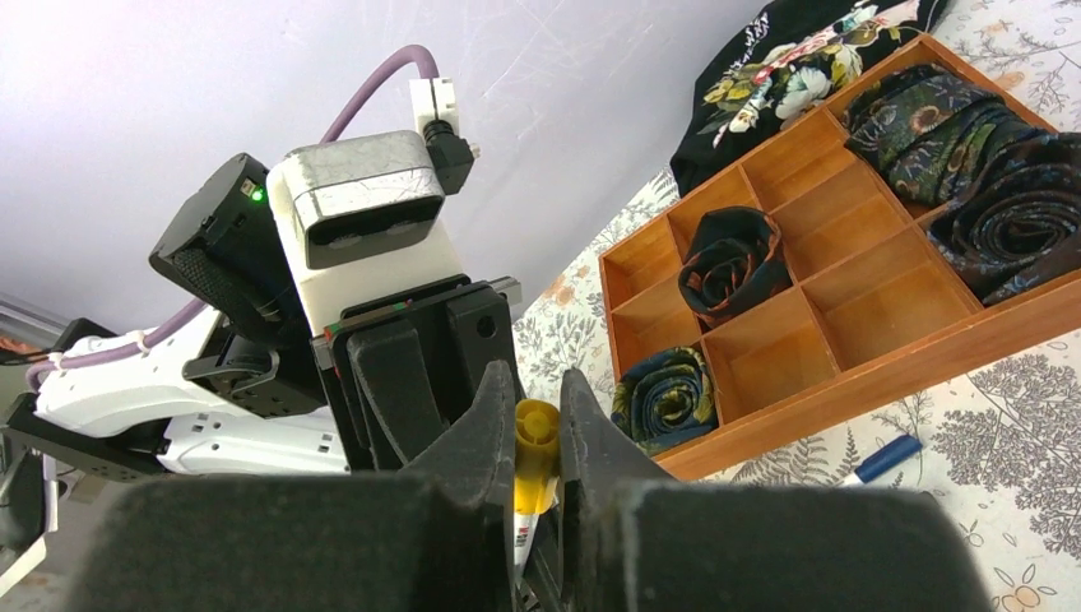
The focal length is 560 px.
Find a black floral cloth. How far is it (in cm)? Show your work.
Position in the image: (733, 273)
Edge pixels: (680, 286), (779, 234)
Size in the image = √((779 - 680)² + (286 - 234)²) = 112 px
Physical size ≈ 8.9 cm
Distance from the camera = focal length × physical size / size in the image = 560 × 8.9 / 112 = 44.5 cm
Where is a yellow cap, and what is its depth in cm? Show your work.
Position in the image: (534, 413)
Edge pixels: (535, 513), (539, 400)
Size in the image = √((539 - 535)² + (513 - 400)²) = 113 px
Physical size ≈ 2.5 cm
Distance from the camera = focal length × physical size / size in the image = 560 × 2.5 / 113 = 12.4 cm
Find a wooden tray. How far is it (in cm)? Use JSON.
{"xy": [880, 328], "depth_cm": 39.6}
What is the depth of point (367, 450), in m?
0.21
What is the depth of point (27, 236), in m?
0.58
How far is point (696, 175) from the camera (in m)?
0.56
